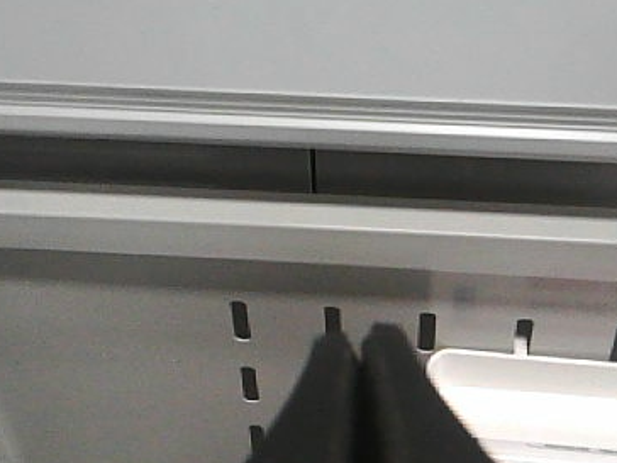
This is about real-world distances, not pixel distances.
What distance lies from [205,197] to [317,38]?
93 mm

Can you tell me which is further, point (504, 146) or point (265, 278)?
point (265, 278)

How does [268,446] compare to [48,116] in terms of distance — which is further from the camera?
[48,116]

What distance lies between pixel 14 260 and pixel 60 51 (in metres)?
0.114

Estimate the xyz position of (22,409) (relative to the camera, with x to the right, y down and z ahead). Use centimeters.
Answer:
(-14.4, 8.9, 44.5)

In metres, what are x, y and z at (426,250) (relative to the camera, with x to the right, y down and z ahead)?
(0.047, 0.007, 0.330)

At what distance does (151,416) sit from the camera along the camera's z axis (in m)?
0.441

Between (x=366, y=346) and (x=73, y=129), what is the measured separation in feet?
0.777

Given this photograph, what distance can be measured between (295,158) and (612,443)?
0.561ft

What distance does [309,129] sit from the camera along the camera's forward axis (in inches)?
11.72

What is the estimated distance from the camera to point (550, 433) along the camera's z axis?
1.113ft

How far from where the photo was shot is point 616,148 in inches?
11.04

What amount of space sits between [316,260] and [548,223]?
3.73 inches

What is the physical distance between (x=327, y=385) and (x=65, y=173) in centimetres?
27.6

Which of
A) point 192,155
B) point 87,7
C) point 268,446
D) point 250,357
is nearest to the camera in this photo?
point 268,446

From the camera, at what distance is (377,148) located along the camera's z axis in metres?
0.302

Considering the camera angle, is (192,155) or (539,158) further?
(192,155)

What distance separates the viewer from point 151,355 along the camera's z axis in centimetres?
41.0

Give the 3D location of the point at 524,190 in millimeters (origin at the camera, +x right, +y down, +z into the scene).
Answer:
(86, -16, 324)

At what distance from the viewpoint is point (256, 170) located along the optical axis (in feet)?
1.104

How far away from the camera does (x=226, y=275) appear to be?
37.0cm

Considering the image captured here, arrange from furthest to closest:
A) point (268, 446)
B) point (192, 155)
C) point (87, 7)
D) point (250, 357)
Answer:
point (250, 357)
point (192, 155)
point (87, 7)
point (268, 446)

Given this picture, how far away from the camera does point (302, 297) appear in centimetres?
37.5
